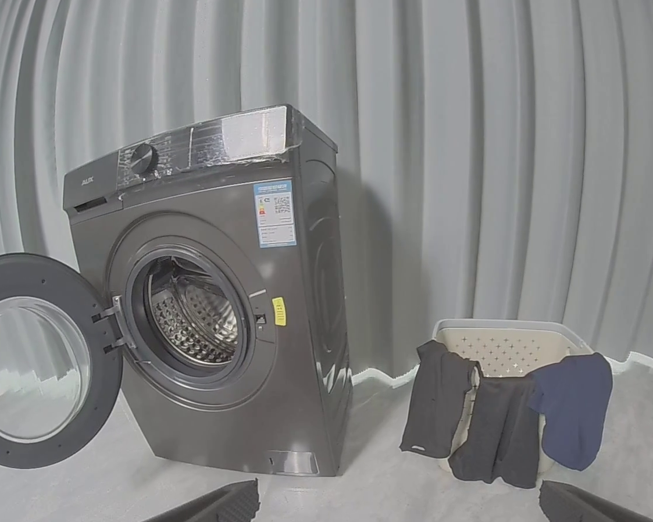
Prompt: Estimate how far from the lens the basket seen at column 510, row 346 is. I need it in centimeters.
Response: Its depth is about 71.8cm.

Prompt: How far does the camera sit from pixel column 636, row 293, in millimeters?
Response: Around 846mm.

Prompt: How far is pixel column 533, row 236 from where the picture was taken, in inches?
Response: 38.1in.

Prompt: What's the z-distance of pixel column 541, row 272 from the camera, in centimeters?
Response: It's about 95.7cm away.

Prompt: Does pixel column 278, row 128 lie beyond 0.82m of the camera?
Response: No.

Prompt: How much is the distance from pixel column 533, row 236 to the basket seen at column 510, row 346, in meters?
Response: They're about 0.492m apart.

